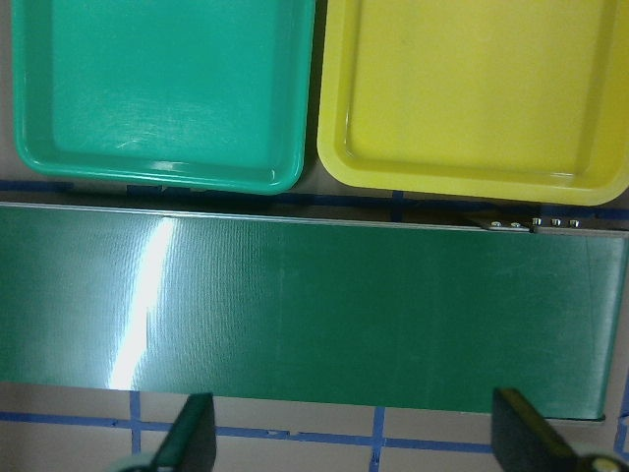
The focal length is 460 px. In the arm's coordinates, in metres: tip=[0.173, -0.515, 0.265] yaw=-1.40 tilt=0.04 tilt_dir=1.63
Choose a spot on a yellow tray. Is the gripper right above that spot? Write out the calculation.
Yellow tray: at (496, 98)
Where the gripper would land: (343, 282)
Offset right in the image ≈ 0.135 m
Offset up in the image ≈ 0.147 m
Image right, in the arm's axes = (cos(yaw), sin(yaw)) = (cos(-1.40), sin(-1.40)) = (0.170, -0.985)
Image up, in the arm's axes = (-sin(yaw), cos(yaw)) = (0.985, 0.170)
Move = offset right × image right + offset up × image up = 0.135 × (0.170, -0.985) + 0.147 × (0.985, 0.170) = (0.168, -0.108) m
New position = tip + move = (0.173, -0.515) + (0.168, -0.108) = (0.341, -0.623) m
Distance to move = √(0.168² + (-0.108)²) = 0.200 m
Lined up (within 0.02 m)? 0.200 ≥ 0.02, so no
